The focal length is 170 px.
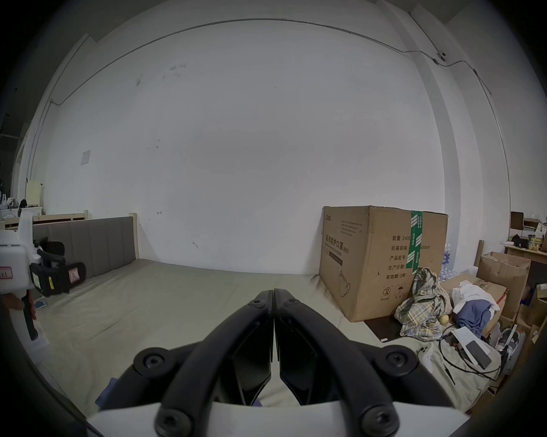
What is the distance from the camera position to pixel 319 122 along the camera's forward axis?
1121 mm

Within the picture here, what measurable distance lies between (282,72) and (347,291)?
5.406 feet

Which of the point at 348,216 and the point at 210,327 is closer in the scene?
the point at 210,327

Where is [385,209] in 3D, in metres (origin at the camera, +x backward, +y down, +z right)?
(-0.566, -0.033, 0.434)

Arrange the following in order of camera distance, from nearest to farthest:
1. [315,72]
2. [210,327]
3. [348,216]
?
[210,327] → [348,216] → [315,72]

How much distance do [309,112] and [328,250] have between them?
3.357 feet

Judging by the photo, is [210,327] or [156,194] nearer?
[210,327]

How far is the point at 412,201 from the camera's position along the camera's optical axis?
114.2cm

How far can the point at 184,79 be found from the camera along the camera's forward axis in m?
1.095

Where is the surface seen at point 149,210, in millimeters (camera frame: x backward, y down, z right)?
(-1169, -61, -1021)

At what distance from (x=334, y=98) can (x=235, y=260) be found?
149.9 cm

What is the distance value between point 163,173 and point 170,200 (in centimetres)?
24.1

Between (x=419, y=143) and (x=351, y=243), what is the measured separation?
1351 millimetres

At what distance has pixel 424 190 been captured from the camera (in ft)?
3.709

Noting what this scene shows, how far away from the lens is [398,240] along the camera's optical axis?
570 millimetres

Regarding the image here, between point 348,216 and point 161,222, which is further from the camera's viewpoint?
point 161,222

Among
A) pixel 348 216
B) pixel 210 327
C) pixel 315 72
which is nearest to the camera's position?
pixel 210 327

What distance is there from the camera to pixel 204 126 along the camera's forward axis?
1129mm

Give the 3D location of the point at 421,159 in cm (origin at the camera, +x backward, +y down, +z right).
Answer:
(-111.0, -54.1, 135.8)

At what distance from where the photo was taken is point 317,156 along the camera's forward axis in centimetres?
114.0

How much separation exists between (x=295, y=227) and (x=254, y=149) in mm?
621

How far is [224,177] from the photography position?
3.784 ft

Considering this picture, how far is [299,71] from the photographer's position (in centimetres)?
109.0
